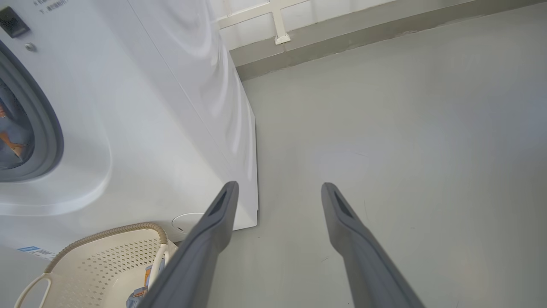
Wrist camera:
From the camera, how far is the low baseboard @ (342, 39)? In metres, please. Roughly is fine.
It's roughly 0.86m from the lens.

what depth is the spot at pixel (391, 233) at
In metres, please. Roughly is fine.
Roughly 0.37m.

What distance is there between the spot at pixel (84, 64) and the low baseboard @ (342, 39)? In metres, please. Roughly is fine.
I'd say 0.91m.

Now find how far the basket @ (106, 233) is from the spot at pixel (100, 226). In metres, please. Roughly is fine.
Somewhere around 0.02m.

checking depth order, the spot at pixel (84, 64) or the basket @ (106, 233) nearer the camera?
the spot at pixel (84, 64)

